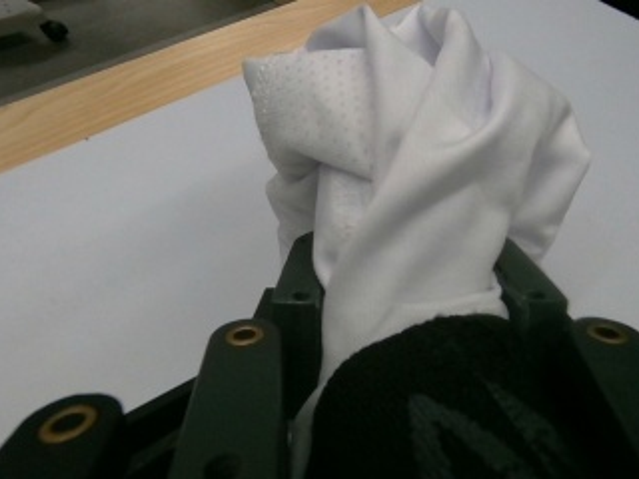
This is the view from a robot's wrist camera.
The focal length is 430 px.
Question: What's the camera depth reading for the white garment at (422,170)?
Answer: The white garment at (422,170) sits about 7.7 centimeters away.

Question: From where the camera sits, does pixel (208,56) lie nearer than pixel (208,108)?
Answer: No

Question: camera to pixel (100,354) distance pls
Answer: It's 18.7 centimeters away.

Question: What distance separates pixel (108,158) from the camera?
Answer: Looks like 25.5 centimeters.

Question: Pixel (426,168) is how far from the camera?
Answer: Around 7.7 centimeters.

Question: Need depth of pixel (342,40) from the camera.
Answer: 9.7 centimeters or so.

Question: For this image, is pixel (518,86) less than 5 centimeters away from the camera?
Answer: No

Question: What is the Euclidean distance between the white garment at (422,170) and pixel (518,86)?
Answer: Estimated: 2.7 centimeters.

